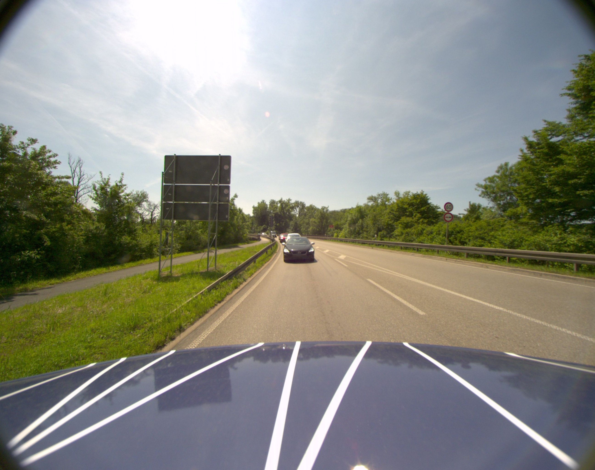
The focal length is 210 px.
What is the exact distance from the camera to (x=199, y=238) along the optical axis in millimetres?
21538

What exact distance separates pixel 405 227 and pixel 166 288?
21.5 metres

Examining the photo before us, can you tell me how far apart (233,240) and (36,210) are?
66.7ft

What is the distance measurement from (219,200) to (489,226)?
51.9 feet

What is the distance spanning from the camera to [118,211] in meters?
14.5

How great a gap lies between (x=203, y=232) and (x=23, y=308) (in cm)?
1887

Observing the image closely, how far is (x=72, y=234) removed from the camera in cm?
1002

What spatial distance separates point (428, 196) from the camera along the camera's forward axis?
2450 cm

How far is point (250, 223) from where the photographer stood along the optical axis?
34.6m

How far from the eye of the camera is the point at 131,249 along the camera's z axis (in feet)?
45.0

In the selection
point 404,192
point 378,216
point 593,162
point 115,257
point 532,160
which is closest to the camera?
point 593,162

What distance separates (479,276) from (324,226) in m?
57.5

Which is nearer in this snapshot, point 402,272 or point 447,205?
point 402,272

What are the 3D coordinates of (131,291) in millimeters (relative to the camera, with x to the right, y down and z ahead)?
(-5170, 1681, 6448)

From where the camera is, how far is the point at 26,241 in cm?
924

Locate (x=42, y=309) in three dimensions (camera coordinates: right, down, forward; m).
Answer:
(-6.82, 1.90, 5.56)

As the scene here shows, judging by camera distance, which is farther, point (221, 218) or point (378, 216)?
point (378, 216)

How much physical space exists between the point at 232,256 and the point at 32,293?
8693 mm

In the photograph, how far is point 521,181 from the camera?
10.2m

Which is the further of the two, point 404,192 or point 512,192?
point 404,192

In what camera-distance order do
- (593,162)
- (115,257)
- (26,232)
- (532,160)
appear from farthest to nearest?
1. (115,257)
2. (532,160)
3. (26,232)
4. (593,162)

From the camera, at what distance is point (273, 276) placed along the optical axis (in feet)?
27.7

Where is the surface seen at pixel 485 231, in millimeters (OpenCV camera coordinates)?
(11766, -377, 13182)
